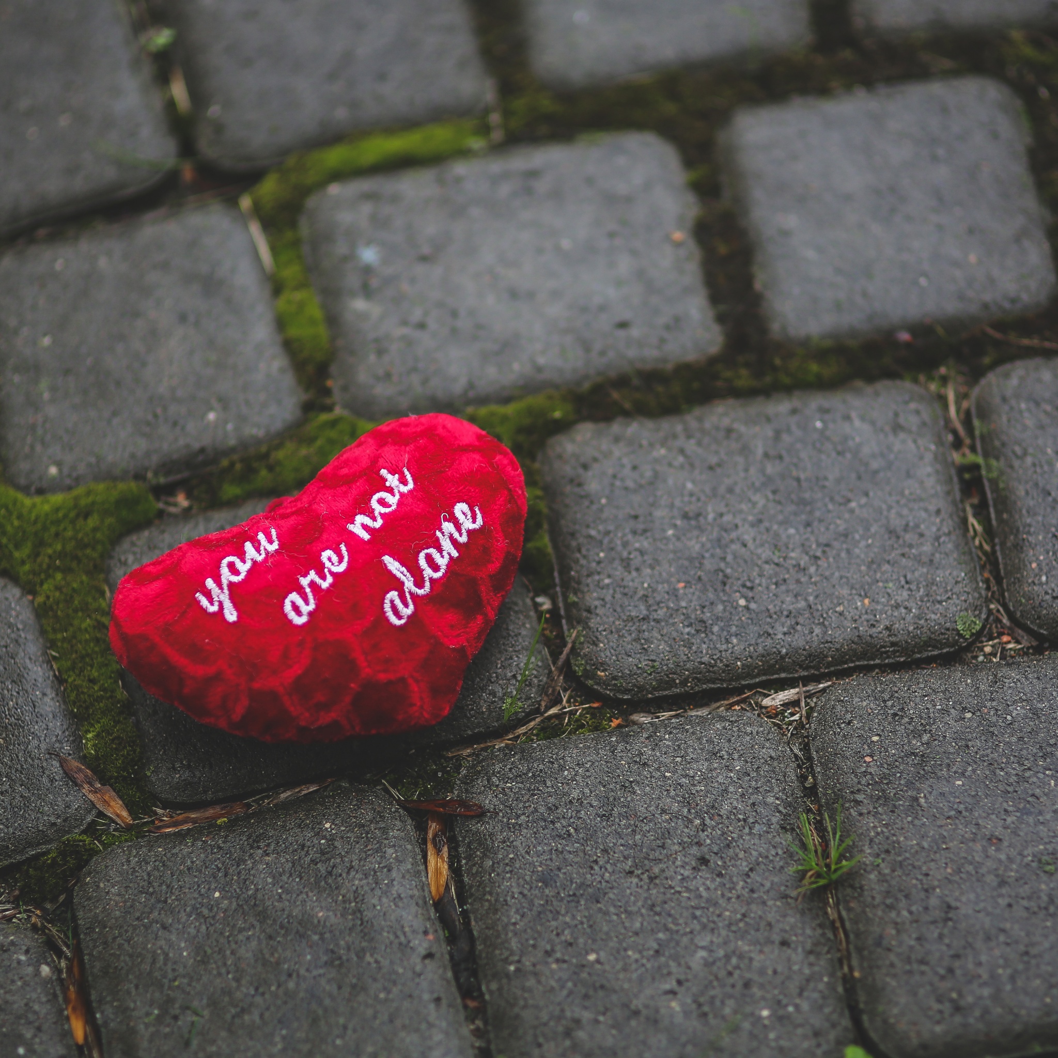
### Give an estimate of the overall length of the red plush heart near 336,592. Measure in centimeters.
11.0 cm

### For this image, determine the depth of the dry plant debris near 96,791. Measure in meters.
0.357 m

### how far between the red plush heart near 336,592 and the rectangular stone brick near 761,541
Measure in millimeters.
124 mm

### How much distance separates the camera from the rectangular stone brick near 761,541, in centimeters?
37.7 cm

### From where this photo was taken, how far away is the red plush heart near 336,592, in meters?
0.338 m

